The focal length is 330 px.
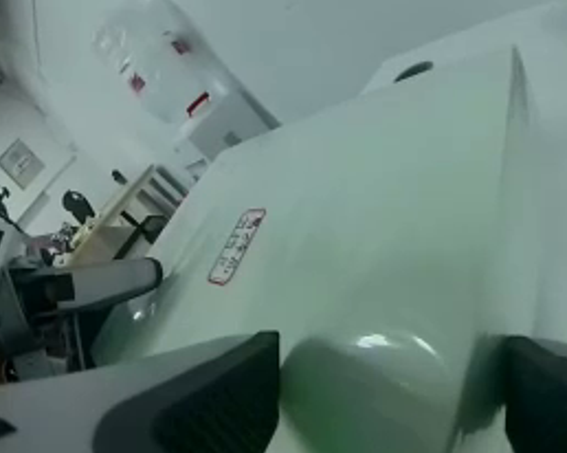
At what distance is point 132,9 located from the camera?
104.4 cm

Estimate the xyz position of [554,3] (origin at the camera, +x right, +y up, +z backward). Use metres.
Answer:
(0.348, 0.297, -0.278)

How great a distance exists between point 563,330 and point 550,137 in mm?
151

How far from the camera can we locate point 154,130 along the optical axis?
2.121 metres

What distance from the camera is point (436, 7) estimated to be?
22.36 inches

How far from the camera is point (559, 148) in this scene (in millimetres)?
177

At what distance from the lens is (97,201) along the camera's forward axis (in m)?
4.674

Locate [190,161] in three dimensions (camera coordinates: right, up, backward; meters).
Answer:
(-0.363, 0.239, -1.293)

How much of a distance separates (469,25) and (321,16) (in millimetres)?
393

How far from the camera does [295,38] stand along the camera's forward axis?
0.883m

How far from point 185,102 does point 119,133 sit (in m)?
1.692

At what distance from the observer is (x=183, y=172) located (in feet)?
8.097

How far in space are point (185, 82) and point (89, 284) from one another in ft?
3.658

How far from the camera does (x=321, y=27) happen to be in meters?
0.798
